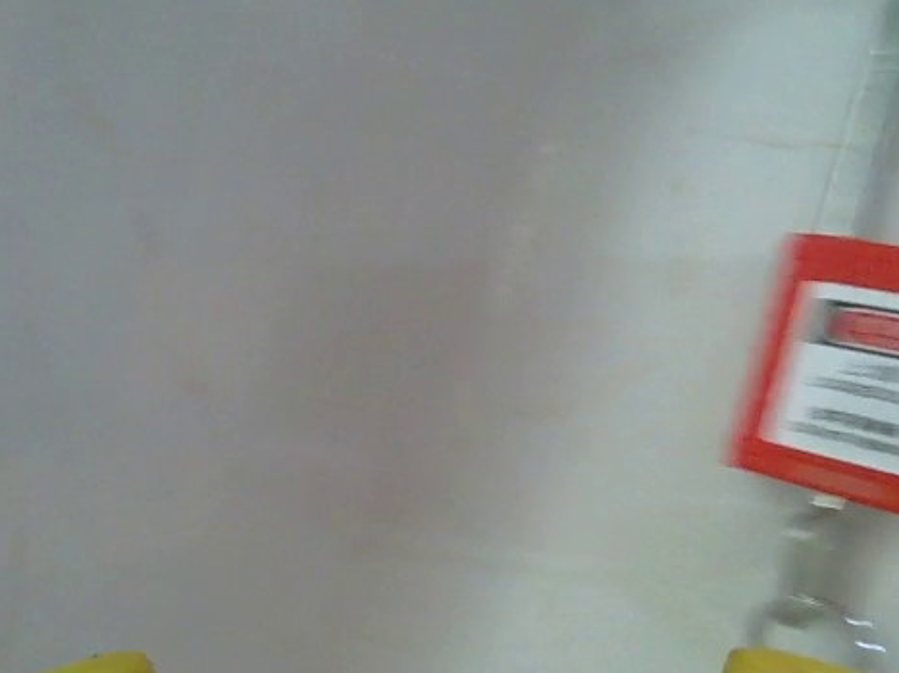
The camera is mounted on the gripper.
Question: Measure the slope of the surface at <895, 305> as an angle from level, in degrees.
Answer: 1 deg

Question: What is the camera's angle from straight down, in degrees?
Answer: 29 deg

